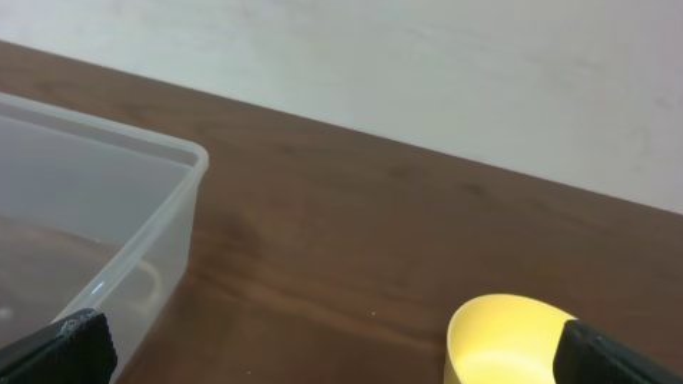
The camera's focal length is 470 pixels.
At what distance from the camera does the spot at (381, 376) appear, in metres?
The camera is 0.302 metres from the spot at (381, 376).
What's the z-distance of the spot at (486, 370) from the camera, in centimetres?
Roughly 32.2 centimetres from the viewpoint.
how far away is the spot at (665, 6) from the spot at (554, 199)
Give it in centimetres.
The distance is about 23.5 centimetres.
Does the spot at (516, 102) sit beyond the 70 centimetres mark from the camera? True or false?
False
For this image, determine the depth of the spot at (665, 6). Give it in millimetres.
496 millimetres.
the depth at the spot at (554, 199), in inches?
It's roughly 22.5 inches from the lens.
